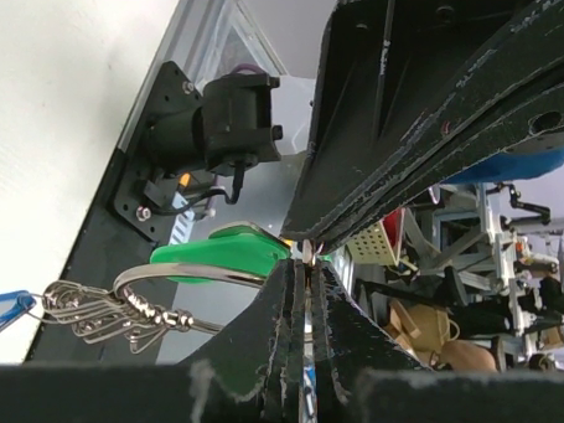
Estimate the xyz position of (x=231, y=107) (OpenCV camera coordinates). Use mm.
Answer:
(-44, -92, 475)

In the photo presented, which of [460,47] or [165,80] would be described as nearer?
[460,47]

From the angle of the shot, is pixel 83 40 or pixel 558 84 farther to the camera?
pixel 83 40

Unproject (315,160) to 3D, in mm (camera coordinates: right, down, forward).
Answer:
(10, -16, 165)

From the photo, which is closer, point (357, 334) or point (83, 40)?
point (357, 334)

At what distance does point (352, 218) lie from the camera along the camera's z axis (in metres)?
0.154

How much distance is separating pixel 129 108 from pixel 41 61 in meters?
0.100

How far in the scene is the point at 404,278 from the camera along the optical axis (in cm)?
300.3

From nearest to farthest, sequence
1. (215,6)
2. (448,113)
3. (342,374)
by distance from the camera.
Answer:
(342,374) < (448,113) < (215,6)

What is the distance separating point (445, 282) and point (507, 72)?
286.3 centimetres

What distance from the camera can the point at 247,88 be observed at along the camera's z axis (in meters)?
0.475

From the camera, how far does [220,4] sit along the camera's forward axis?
69.9cm

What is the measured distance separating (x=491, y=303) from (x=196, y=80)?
275.8 centimetres

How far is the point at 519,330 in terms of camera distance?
9.580 ft

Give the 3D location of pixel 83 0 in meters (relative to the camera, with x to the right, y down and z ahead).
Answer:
(-0.178, -0.190, 0.491)

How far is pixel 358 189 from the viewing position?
5.95 inches

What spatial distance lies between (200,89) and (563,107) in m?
0.531

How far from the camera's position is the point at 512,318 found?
2.929m

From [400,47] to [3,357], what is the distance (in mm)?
357

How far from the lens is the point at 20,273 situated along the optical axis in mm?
406

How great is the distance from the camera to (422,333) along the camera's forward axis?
9.581 feet

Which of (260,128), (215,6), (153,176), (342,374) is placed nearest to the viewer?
(342,374)

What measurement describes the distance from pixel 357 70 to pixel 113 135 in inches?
14.92
